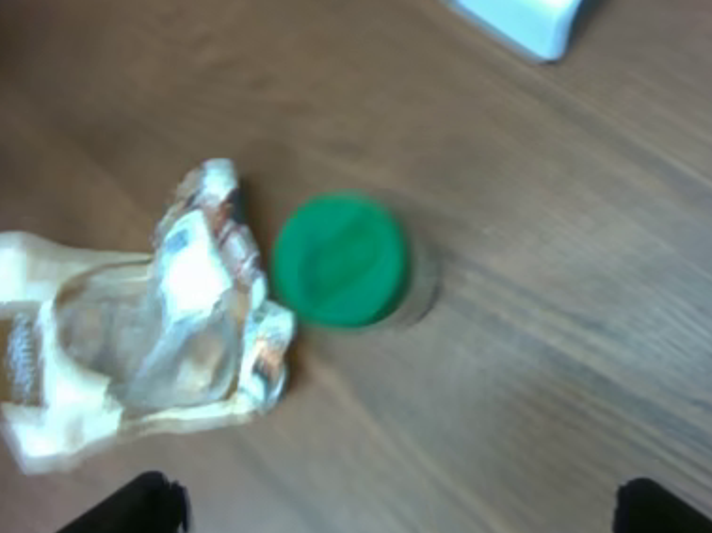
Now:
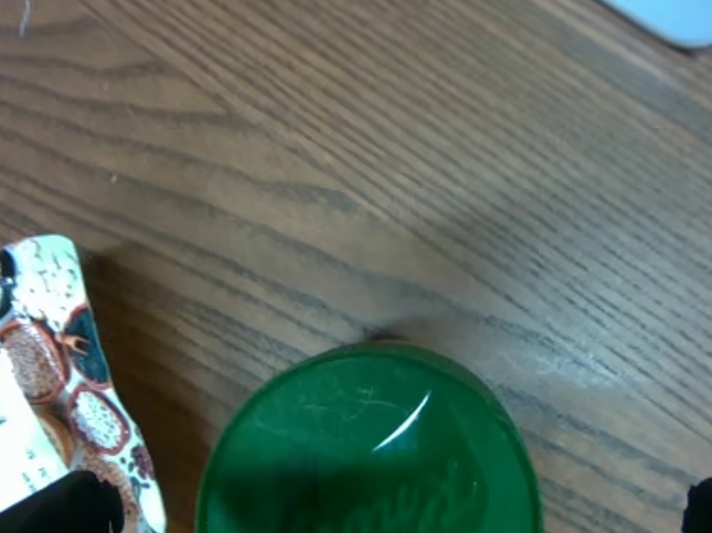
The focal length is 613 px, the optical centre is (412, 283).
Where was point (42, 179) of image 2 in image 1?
[214, 140]
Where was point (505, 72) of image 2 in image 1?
[451, 78]
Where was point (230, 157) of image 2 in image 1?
[307, 127]
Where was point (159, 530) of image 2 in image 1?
[262, 299]
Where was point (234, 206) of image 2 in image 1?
[308, 152]
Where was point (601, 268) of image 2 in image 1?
[496, 183]
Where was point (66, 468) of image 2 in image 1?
[223, 265]
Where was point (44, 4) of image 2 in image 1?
[217, 49]
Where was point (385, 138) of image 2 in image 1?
[386, 115]
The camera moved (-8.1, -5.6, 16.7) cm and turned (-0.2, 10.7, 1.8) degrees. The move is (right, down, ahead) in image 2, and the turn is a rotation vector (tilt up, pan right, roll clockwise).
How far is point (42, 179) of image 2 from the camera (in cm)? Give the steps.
Match in image 1: (214, 140)
Lens distortion: small
Corrected for the turn = (214, 140) rotated by (0.2, -10.7, -1.8) degrees = (73, 134)
Disparity in y = 134 - 179 = -45 px
Pixels from centre = 134 - 283 = -149 px
Depth = (focal length * move down - pixels from centre * move ahead) / disparity = (613 * (-5.6) - (-149) * 16.7) / (-45) = (-3432.8 - (-2488.3)) / (-45) = -944.5 / (-45) = 21.0 cm
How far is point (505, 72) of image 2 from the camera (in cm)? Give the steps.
Match in image 1: (451, 78)
Lens distortion: small
Corrected for the turn = (451, 78) rotated by (0.2, -10.7, -1.8) degrees = (330, 75)
Disparity in x = 330 - 505 = -175 px
Pixels from centre = 330 - 412 = -82 px
Depth = (focal length * move right - pixels from centre * move ahead) / disparity = (613 * (-8.1) - (-82) * 16.7) / (-175) = (-4965.3 - (-1369.4)) / (-175) = -3595.9 / (-175) = 20.5 cm
